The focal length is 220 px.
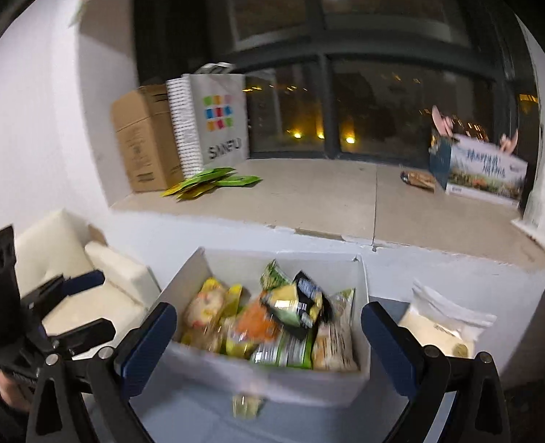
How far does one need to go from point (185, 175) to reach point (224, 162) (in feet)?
0.516

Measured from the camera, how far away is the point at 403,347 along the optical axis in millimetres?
63

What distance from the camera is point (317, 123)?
820 millimetres

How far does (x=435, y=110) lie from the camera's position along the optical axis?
0.541 m

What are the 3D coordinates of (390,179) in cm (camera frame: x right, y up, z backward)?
(34.8, 12.9, -59.2)

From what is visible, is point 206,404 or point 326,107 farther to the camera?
point 326,107

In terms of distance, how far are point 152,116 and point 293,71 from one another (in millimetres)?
557

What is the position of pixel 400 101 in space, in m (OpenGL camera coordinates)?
(0.465, 0.445, -0.631)

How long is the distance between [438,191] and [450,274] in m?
0.313

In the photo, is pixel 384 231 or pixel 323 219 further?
pixel 323 219

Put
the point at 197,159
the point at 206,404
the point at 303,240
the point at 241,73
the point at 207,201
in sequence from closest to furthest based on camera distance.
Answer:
1. the point at 206,404
2. the point at 303,240
3. the point at 207,201
4. the point at 197,159
5. the point at 241,73

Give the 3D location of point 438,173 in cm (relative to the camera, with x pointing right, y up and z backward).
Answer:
(51.5, 16.2, -54.6)

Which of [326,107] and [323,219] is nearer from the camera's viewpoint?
[323,219]

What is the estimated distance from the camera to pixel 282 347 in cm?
24.8

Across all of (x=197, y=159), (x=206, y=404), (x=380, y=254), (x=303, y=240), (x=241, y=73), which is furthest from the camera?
(x=241, y=73)

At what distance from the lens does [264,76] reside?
0.802 m

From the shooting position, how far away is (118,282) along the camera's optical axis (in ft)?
2.660

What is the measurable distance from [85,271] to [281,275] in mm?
1229

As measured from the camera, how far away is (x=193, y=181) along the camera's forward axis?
1.917 ft

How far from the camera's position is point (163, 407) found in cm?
22.2

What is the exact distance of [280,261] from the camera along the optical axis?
0.369 meters

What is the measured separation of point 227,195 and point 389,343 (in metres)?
0.560

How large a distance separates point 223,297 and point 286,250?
154 mm
